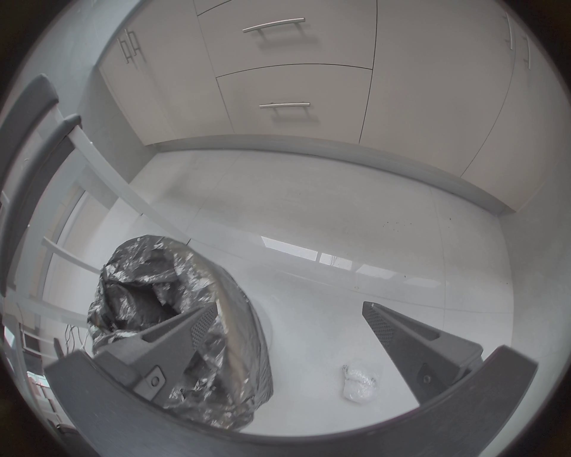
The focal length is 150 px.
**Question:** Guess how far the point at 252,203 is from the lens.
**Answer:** about 48.1 cm

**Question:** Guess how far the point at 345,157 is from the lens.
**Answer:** about 51.8 cm

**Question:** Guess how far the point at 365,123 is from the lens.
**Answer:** about 34.7 cm

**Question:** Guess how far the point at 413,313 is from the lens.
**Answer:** about 26.9 cm

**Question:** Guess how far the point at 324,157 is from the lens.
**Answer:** about 55.6 cm

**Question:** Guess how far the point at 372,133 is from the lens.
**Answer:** about 36.2 cm

